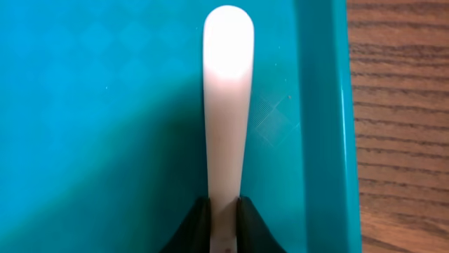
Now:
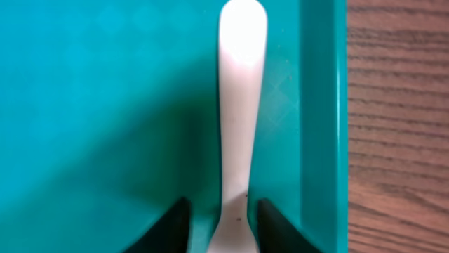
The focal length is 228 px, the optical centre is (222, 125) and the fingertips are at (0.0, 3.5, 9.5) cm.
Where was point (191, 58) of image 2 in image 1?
[179, 78]
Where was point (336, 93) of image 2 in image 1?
[341, 112]
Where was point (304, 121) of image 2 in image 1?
[307, 145]
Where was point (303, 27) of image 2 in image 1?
[301, 42]
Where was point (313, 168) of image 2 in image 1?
[319, 197]
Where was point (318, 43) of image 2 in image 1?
[319, 59]
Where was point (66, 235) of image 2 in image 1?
out of view
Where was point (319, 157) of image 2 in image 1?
[325, 185]
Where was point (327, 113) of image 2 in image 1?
[332, 136]
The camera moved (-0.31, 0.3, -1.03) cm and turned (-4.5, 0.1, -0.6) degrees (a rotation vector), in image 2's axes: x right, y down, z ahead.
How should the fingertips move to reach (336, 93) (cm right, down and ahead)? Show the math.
Same point in image 1: (341, 112)
Lens distortion: small
Without the rotation = (341, 112) rotated by (4.5, -0.1, 0.6) degrees = (342, 95)
Shift in x = 342 - 336 = 6 px, too small to triangulate
Depth by eye ~ 9.6 cm
Right of the camera = (x - centre x) * depth / focal length = (336 - 222) * 9.6 / 228 = 4.8 cm
Down from the camera = (y - centre y) * depth / focal length = (93 - 125) * 9.6 / 228 = -1.3 cm
From the fingertips = (right, down, depth) - fingertips = (4.8, -1.3, 9.6) - (0.0, 3.5, 9.5) = (4.8, -4.8, 0.1) cm
Is that point where the fingertips would close? no
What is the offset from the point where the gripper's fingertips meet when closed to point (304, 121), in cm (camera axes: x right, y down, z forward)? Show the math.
Same point in image 1: (307, 145)
Lens distortion: small
Without the rotation = (307, 145) rotated by (4.5, -0.1, 0.6) degrees = (306, 128)
Shift in y = 128 - 121 = 7 px, too small to triangulate
Depth by eye ~ 10.9 cm
Right of the camera = (x - centre x) * depth / focal length = (304 - 222) * 10.9 / 228 = 3.9 cm
Down from the camera = (y - centre y) * depth / focal length = (121 - 125) * 10.9 / 228 = -0.2 cm
From the fingertips = (right, down, depth) - fingertips = (3.9, -0.2, 10.9) - (0.0, 3.5, 9.5) = (3.9, -3.7, 1.4) cm
Is that point where the fingertips would close? no
